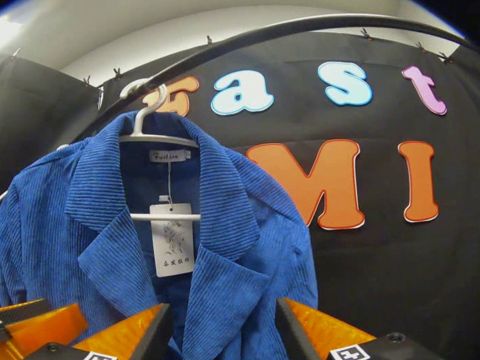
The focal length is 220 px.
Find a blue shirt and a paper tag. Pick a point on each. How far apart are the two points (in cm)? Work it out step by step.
Blue shirt: at (74, 248), depth ≈ 21.2 cm
Paper tag: at (158, 156), depth ≈ 25.8 cm
Gap in the image plane ≈ 15.9 cm
Depth gap = 25.8 − 21.2 = 4.6 cm
Total distance = √(gap in the image plane² + depth gap²) = √(15.9² + 4.6²) = 16.6 cm
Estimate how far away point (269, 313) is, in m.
0.232
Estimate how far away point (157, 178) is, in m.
0.268
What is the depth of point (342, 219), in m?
0.598
